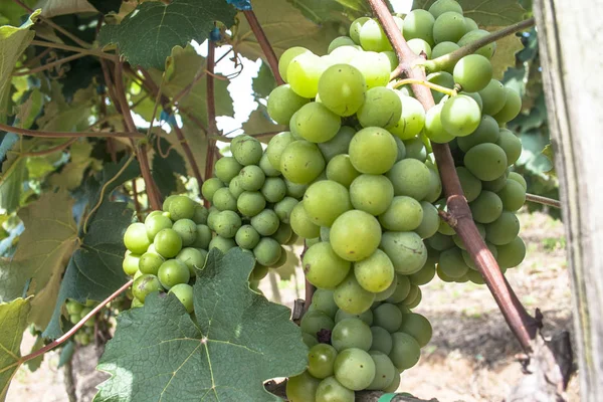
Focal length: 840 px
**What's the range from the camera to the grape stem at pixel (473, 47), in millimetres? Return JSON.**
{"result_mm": 341}

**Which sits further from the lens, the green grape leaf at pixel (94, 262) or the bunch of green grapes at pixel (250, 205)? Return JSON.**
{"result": "green grape leaf"}

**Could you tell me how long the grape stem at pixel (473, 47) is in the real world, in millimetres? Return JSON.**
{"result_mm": 61}

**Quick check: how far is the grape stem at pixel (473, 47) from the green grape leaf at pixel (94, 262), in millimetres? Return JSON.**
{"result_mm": 301}

